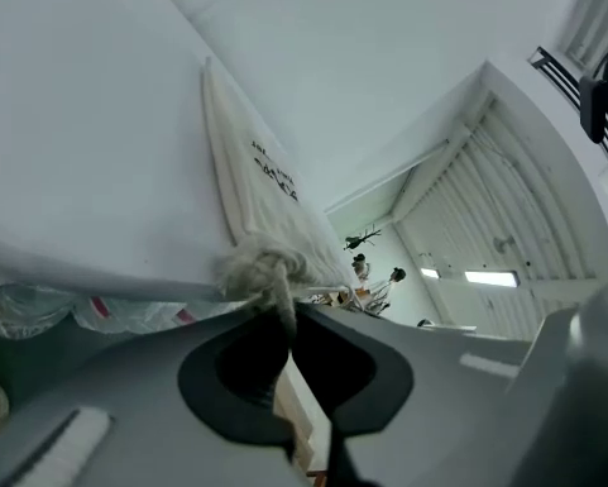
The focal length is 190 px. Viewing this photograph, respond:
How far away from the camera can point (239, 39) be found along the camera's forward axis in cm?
34.6

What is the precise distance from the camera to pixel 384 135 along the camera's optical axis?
119.3 centimetres

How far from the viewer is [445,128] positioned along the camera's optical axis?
4.824ft

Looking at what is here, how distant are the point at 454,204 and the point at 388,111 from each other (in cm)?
259.0

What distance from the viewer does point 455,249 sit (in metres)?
3.306

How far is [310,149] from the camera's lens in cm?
101.5

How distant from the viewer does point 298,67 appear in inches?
20.17

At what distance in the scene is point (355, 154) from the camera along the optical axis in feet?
4.245

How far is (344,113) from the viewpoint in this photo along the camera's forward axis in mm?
832

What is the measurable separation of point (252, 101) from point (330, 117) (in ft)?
1.411

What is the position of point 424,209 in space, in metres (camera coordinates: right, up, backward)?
(2.660, 0.675, -3.826)

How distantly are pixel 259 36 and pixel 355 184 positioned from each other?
1.615 metres

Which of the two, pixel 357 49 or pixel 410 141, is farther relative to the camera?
pixel 410 141

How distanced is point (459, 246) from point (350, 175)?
118.45 inches

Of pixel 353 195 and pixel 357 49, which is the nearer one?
pixel 357 49

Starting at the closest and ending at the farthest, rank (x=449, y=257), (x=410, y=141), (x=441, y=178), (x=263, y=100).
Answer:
(x=263, y=100) → (x=410, y=141) → (x=441, y=178) → (x=449, y=257)

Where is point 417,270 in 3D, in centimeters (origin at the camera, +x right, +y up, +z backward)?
(358.0, -92.2, -567.9)

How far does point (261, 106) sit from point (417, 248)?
613.1 centimetres

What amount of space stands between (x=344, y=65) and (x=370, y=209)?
371.1 cm

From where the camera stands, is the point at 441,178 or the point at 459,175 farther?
the point at 441,178

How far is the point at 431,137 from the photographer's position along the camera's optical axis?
5.033 ft

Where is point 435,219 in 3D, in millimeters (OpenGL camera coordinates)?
(2737, 415, -3563)

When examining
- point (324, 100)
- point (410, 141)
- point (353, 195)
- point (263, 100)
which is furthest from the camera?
point (353, 195)
